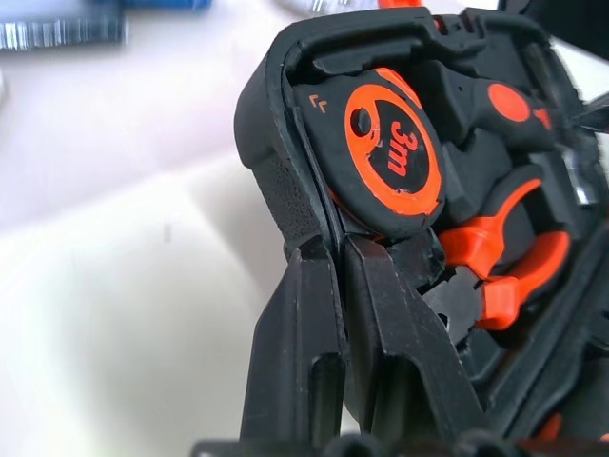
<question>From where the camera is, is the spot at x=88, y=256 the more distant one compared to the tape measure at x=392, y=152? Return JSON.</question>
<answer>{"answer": true}</answer>
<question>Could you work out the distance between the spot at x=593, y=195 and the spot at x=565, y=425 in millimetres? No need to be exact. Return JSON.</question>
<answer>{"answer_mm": 128}</answer>
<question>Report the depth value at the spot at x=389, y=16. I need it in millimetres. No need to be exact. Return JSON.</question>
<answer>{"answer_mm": 133}</answer>
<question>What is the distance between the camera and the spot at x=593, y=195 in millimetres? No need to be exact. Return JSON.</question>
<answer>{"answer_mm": 202}</answer>
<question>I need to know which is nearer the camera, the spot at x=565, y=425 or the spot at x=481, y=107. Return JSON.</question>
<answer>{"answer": "spot at x=565, y=425"}</answer>
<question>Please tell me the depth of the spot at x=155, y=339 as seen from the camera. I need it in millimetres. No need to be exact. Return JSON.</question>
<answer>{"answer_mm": 160}</answer>
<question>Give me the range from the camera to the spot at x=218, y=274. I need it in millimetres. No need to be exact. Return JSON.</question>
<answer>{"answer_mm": 183}</answer>
